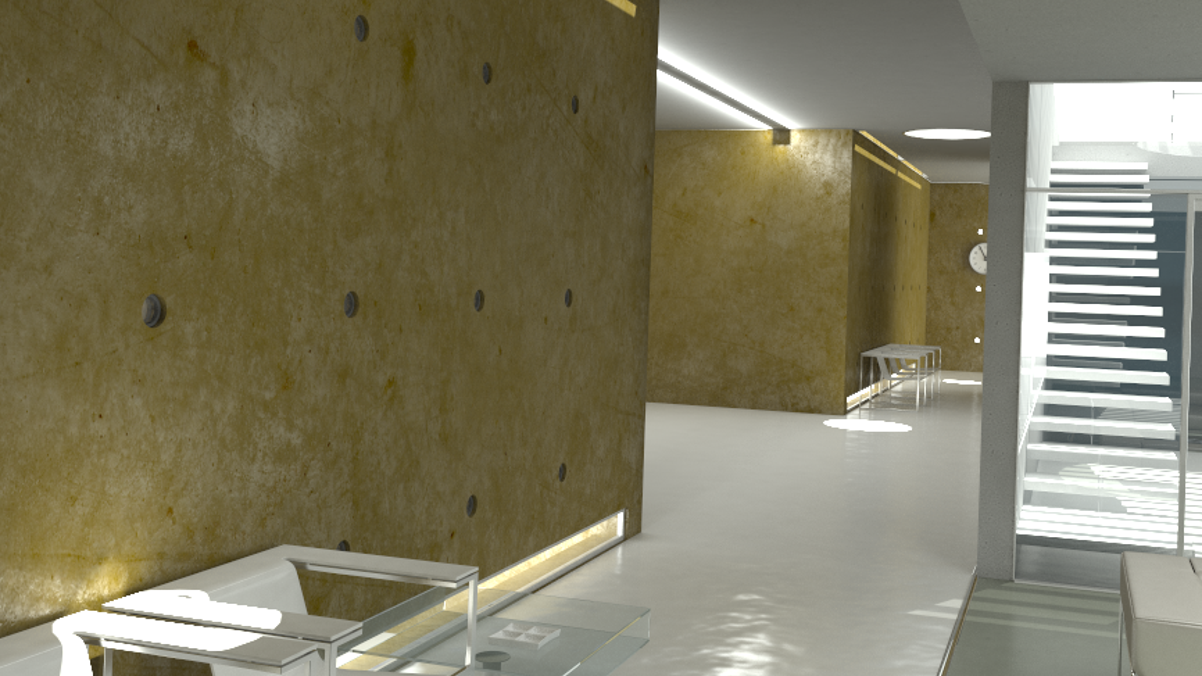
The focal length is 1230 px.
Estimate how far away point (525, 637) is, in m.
4.29
